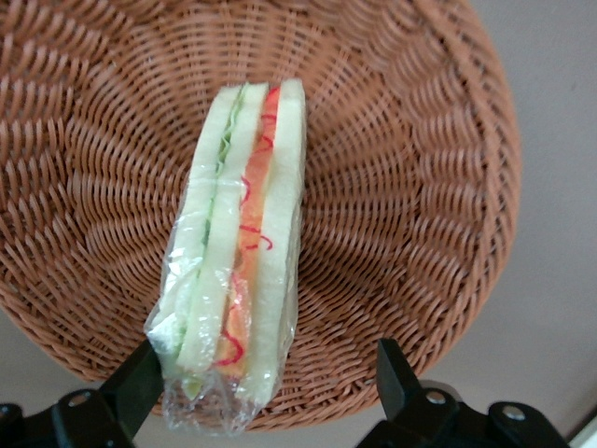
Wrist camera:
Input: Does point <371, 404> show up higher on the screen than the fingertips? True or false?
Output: false
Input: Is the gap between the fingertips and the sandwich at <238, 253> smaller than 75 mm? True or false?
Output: true
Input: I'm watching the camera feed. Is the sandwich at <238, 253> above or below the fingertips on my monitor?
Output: above
